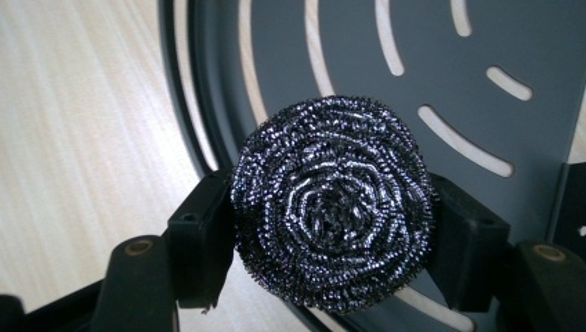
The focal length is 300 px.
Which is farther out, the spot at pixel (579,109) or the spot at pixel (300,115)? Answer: spot at pixel (579,109)
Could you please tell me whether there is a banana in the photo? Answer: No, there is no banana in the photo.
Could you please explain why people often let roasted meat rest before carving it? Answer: Resting helps the meat hold on to its juices when it is cut.
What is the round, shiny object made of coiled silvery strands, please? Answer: A steel wool scourer.
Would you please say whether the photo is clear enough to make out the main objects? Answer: Yes, the main objects are clear enough to make out.
